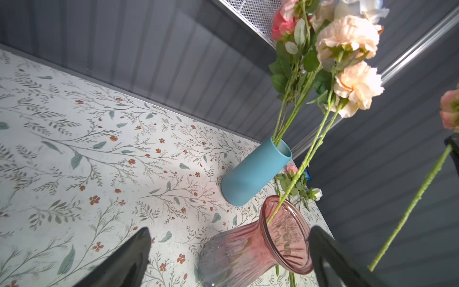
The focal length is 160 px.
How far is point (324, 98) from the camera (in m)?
0.259
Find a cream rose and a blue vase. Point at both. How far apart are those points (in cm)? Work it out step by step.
Cream rose: pixel (357, 85), depth ≈ 22.2 cm
Blue vase: pixel (247, 178), depth ≈ 42.1 cm
Offset in the image plane ≈ 20.8 cm
Depth offset = 42.1 - 22.2 = 19.9 cm
Distance = √(offset in the image plane² + depth offset²) = √(20.8² + 19.9²) = 28.8 cm
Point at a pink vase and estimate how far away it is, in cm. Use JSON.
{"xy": [243, 251], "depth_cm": 26.0}
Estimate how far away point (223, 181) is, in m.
0.495
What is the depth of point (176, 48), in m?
0.491
